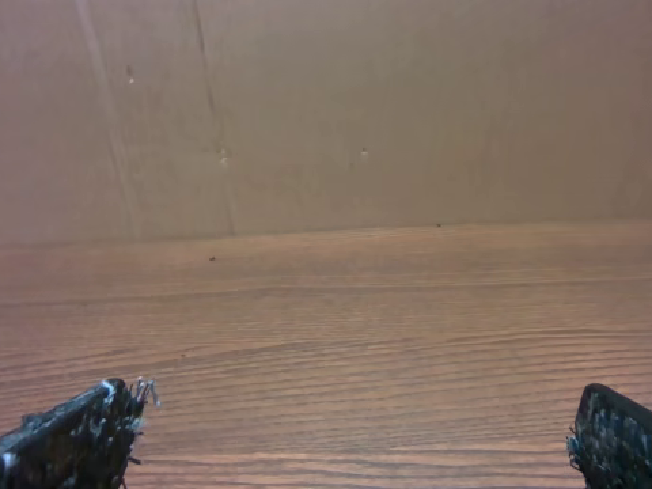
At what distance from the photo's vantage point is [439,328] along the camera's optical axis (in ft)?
1.349

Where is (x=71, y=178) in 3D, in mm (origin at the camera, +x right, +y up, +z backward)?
(-354, 92, -646)

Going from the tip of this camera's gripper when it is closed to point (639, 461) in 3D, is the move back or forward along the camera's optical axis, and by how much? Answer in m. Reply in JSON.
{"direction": "back", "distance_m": 0.024}

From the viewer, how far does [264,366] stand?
0.389 meters

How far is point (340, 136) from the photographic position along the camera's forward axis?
1.932 feet

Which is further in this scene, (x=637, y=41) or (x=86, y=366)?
(x=637, y=41)

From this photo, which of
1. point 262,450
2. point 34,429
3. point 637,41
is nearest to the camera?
point 34,429

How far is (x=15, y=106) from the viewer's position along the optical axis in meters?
0.610

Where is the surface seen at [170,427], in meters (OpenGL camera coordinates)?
(-0.114, -0.136, -0.337)

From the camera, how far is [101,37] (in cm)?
56.4

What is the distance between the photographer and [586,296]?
1.420 ft

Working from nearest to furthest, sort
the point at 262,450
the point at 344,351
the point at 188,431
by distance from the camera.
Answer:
1. the point at 262,450
2. the point at 188,431
3. the point at 344,351

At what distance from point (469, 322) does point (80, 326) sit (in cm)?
39.3

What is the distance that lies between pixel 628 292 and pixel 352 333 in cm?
29.0

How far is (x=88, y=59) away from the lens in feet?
1.889

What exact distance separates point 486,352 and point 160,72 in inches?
20.03

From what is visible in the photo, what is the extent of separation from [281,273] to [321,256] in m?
0.062

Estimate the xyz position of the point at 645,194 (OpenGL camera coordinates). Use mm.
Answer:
(453, 70, -582)

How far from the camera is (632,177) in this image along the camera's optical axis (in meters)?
0.574

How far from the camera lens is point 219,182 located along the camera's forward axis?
0.630 metres

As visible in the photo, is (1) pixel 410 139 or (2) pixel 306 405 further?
(1) pixel 410 139

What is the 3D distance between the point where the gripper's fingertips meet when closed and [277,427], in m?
0.256

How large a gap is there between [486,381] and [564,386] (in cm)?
5.9

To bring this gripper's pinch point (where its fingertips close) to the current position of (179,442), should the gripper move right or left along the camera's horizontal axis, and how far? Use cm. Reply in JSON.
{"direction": "left", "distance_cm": 11.2}

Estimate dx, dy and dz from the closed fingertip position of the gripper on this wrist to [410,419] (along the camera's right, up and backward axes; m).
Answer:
(0.054, -0.093, -0.223)

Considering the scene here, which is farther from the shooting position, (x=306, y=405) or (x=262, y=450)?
(x=306, y=405)

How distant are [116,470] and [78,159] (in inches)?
25.30
